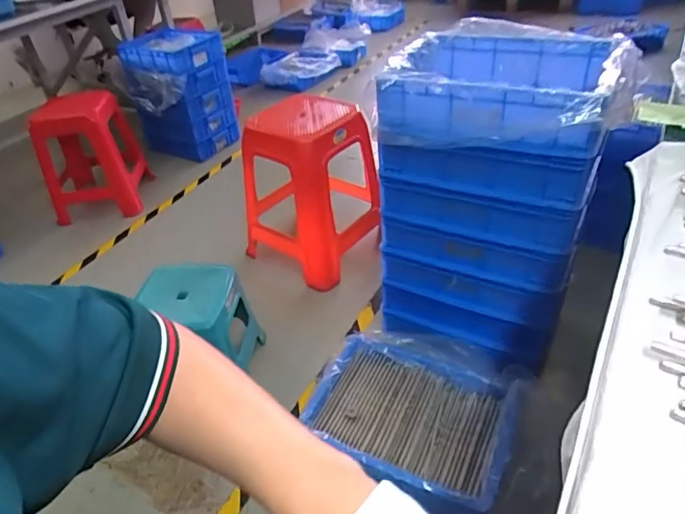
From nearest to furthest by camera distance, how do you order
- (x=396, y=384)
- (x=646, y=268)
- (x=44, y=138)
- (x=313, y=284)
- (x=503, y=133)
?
(x=646, y=268)
(x=503, y=133)
(x=396, y=384)
(x=313, y=284)
(x=44, y=138)

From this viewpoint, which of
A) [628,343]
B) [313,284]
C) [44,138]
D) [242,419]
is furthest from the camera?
[44,138]

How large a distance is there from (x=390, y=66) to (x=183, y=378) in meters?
0.893

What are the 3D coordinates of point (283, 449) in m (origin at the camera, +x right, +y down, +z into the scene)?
(-0.034, 0.108, 0.280)

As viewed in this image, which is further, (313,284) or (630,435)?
(313,284)

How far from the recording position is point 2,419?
20.7 cm

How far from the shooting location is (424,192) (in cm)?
107.1

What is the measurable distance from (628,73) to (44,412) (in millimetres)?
963

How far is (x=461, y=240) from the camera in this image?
108.7 centimetres

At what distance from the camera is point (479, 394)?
44.63 inches

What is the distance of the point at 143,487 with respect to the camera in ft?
3.501

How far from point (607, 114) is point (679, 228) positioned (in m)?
0.372

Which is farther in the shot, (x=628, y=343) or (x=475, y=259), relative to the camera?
(x=475, y=259)

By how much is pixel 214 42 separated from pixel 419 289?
1736 mm

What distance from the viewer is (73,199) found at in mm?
2015

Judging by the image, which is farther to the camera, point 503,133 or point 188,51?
point 188,51

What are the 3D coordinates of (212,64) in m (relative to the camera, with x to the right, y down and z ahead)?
(-0.616, -0.908, 2.324)

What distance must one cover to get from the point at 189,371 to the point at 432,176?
804mm

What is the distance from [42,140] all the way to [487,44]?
1.755 meters

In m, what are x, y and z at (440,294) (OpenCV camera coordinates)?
(0.224, 0.085, 1.174)

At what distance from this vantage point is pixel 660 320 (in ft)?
1.366

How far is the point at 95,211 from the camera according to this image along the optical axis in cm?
203.0

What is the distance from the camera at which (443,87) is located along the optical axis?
93.5 cm
